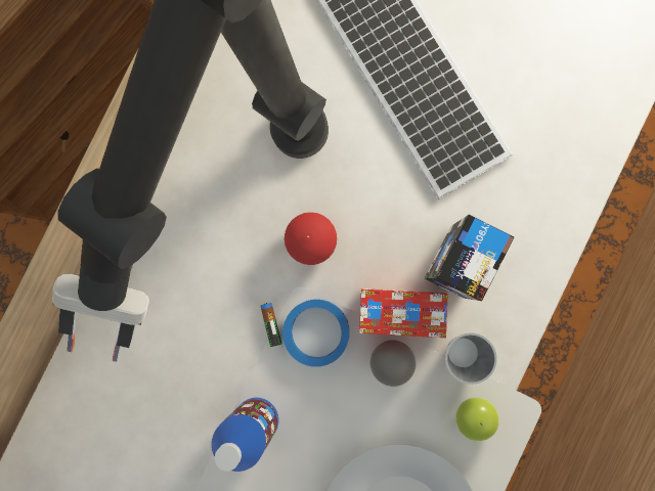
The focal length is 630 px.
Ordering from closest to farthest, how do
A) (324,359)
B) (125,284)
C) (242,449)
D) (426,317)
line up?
1. (125,284)
2. (242,449)
3. (426,317)
4. (324,359)

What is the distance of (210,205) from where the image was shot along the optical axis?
98.5 centimetres

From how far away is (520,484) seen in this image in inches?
66.84

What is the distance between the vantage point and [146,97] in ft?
1.594

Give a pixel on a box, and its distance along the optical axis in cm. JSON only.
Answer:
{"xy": [469, 258], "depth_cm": 79.3}

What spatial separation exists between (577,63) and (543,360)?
1023 mm

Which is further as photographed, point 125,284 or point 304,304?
point 304,304

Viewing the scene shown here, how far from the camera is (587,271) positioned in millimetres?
1771

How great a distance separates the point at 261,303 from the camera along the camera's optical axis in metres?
0.972

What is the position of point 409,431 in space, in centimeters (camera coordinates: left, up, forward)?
(-12.4, -27.9, 94.7)

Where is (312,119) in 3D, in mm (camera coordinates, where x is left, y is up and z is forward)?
(20, 167, 836)

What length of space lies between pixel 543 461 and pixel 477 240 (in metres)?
1.061

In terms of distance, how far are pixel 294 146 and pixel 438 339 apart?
1.188 ft

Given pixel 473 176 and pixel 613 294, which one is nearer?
pixel 473 176

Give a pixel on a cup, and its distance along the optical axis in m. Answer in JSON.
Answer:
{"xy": [471, 358], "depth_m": 0.944}

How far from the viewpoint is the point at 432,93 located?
3.148ft

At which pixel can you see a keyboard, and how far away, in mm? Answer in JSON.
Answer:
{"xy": [419, 89], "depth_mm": 960}

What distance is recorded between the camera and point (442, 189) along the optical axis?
952 millimetres

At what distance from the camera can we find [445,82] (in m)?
0.958

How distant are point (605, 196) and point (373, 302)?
392 millimetres
